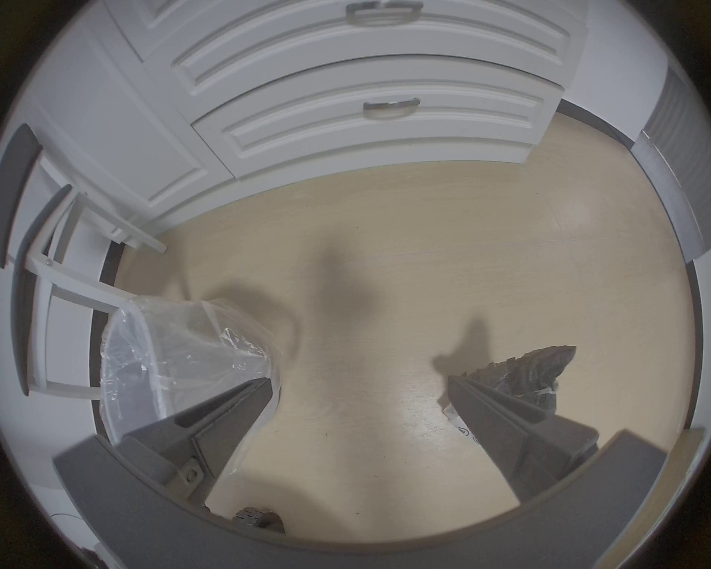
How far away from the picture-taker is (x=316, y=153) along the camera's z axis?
0.393 metres

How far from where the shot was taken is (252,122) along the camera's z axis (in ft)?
0.935

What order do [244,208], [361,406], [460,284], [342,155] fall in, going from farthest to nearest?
[244,208]
[342,155]
[460,284]
[361,406]

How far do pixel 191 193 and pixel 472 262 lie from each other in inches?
29.24

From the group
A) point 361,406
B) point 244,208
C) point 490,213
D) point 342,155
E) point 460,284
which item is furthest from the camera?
point 244,208

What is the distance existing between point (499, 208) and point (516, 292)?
20.0cm

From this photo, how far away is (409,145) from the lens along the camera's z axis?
0.382 metres

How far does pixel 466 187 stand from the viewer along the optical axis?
391mm

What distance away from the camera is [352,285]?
36.3 centimetres

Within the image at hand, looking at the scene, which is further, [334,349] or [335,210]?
[335,210]

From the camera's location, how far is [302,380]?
1.064ft

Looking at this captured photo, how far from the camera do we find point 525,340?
27.7cm

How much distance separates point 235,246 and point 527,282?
26.75 inches

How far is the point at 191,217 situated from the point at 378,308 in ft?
2.307

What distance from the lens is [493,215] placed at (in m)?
0.360

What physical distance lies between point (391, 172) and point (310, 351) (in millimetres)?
448

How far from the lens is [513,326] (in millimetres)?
289

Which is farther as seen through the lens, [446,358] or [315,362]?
[315,362]

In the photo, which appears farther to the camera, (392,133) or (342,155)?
(342,155)

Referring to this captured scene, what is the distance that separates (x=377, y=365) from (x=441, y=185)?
1.371ft

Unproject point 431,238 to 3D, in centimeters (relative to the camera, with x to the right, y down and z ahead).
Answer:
(15.3, -9.5, 36.6)

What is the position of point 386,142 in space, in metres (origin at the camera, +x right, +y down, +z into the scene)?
(0.069, -0.326, 0.374)

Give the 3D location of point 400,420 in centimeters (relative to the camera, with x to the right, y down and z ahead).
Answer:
(7.5, 22.7, 27.7)
